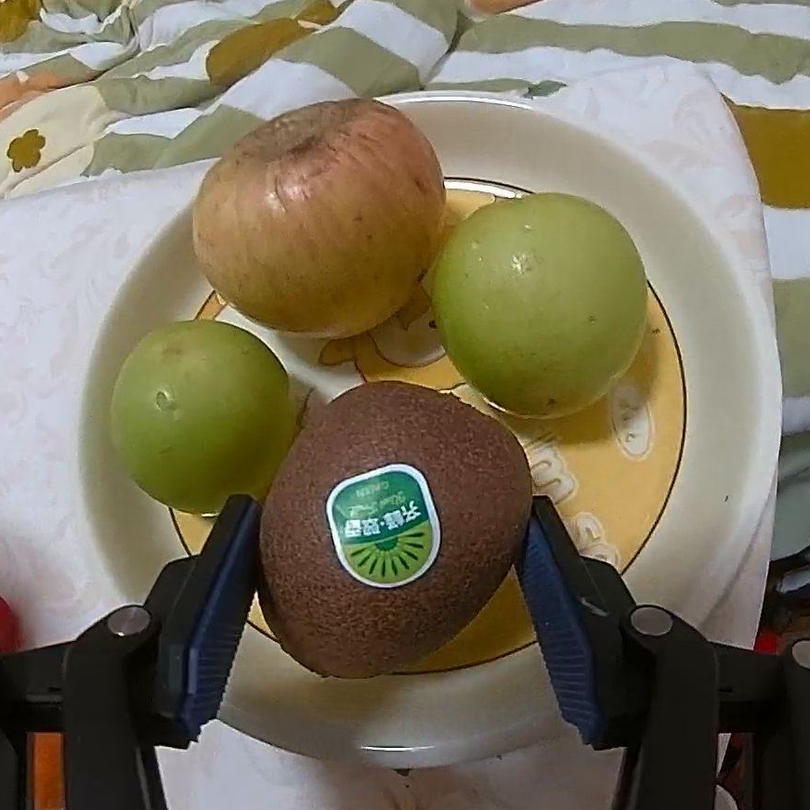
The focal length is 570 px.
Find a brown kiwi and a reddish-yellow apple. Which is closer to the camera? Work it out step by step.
Brown kiwi: pixel (394, 531), depth ≈ 9.2 cm
Reddish-yellow apple: pixel (318, 215), depth ≈ 12.8 cm
Depths: 9.2 < 12.8
Answer: brown kiwi
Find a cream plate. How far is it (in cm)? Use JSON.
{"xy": [676, 243], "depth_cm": 14.6}
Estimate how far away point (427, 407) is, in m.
0.108
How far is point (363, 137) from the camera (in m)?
0.132
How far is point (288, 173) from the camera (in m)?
0.129
